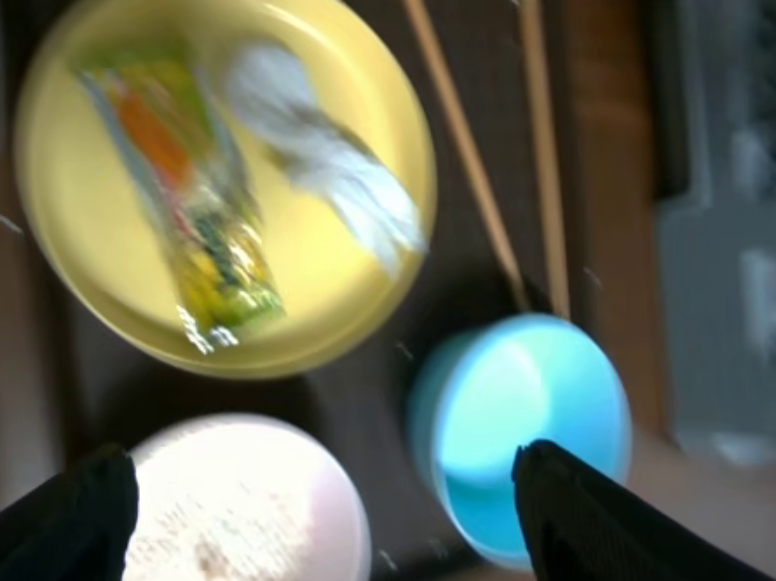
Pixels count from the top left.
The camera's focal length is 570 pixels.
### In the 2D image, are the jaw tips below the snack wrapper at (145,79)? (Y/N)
Y

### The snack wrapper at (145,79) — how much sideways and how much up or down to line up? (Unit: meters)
0.076 to the left and 0.040 up

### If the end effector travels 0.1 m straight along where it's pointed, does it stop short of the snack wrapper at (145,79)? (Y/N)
Y

